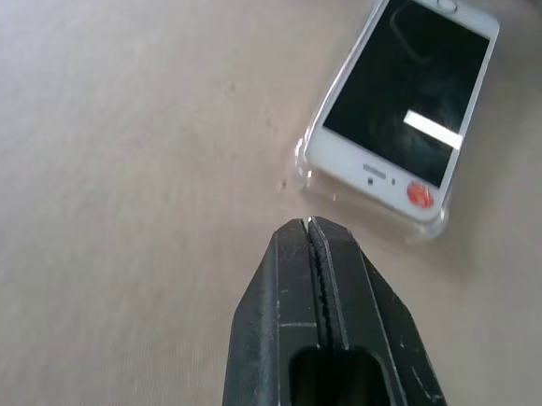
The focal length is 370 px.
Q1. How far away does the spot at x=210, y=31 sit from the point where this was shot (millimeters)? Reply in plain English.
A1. The z-distance from the camera to the spot at x=210, y=31 is 151 mm.

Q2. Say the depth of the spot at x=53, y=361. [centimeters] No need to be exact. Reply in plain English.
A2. The spot at x=53, y=361 has a depth from the camera of 9 cm.

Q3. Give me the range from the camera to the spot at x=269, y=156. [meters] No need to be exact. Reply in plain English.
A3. The spot at x=269, y=156 has a depth from the camera of 0.13 m.

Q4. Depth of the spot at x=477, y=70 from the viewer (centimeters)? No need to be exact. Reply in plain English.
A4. Measured from the camera, the spot at x=477, y=70 is 16 cm away.

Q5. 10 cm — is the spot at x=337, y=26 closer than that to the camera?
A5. Nope.

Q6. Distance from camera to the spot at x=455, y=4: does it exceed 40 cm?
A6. Nope.

